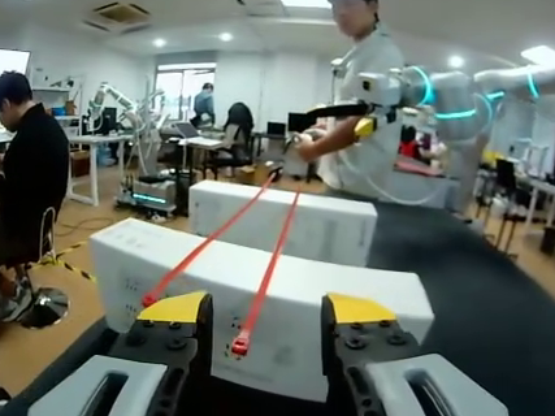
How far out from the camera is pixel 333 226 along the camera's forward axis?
14.86 inches

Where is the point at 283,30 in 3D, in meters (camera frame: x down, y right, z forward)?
(-2.712, 0.117, 3.604)

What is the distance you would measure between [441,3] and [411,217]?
10.031 feet

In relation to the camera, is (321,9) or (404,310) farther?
(321,9)

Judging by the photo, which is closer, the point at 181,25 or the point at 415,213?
the point at 415,213

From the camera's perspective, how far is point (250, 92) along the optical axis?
498.2 cm

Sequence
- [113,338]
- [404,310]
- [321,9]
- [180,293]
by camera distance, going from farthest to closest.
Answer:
[321,9] → [113,338] → [180,293] → [404,310]

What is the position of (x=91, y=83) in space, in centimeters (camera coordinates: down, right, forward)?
(-218.4, -343.0, 383.2)

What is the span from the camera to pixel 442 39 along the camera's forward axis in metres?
3.06

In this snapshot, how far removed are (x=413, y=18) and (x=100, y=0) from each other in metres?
4.18

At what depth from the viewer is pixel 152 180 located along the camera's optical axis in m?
2.61

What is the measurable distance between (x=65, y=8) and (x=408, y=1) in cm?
450.5

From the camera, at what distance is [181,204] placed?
2.73m

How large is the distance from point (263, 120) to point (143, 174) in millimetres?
3046

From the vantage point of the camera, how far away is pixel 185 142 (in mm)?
2375

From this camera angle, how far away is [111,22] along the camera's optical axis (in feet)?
9.91

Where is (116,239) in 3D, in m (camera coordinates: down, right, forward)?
(0.031, -0.136, 0.206)

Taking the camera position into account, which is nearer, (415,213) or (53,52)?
(415,213)

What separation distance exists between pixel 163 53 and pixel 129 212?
4.35m

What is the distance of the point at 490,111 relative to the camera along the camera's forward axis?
0.59 m

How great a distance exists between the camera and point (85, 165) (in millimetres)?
3746

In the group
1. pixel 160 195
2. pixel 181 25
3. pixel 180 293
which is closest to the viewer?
pixel 180 293

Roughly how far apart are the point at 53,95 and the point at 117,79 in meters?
1.67
